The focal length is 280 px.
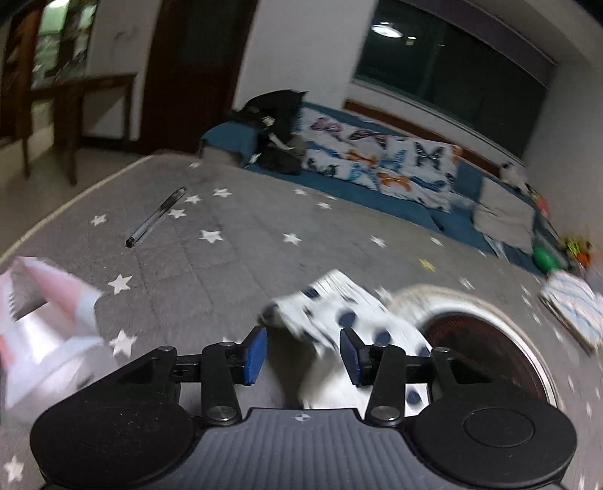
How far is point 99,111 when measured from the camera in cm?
180.2

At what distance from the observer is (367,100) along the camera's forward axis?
6.867 ft

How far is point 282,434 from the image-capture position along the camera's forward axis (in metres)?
0.052

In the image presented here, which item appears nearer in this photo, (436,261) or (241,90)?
(436,261)

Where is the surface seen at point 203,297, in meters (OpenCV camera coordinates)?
(-0.091, 0.029, 0.244)

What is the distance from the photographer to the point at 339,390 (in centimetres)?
19.5

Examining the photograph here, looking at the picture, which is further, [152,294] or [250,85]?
[250,85]

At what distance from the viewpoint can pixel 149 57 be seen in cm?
155.1

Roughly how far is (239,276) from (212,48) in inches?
89.89

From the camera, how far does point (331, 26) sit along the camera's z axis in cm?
139.5

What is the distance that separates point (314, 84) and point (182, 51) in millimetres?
1171

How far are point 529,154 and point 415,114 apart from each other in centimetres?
147.1

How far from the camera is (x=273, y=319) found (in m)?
0.229

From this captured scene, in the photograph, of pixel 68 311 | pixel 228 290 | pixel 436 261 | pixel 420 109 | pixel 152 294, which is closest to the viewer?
pixel 68 311

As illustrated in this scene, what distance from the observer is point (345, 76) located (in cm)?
162.9

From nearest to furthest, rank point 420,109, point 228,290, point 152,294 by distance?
point 152,294, point 228,290, point 420,109

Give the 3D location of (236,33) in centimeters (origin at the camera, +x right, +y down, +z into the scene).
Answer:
(-51.4, -175.5, 154.4)

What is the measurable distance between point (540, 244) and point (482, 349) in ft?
7.208

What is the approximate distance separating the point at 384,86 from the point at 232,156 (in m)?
1.846

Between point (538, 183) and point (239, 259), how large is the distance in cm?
307.3

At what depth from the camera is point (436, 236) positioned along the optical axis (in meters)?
0.496

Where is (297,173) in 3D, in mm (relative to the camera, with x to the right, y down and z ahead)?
(-34, -495, 1462)

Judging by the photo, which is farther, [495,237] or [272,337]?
[495,237]
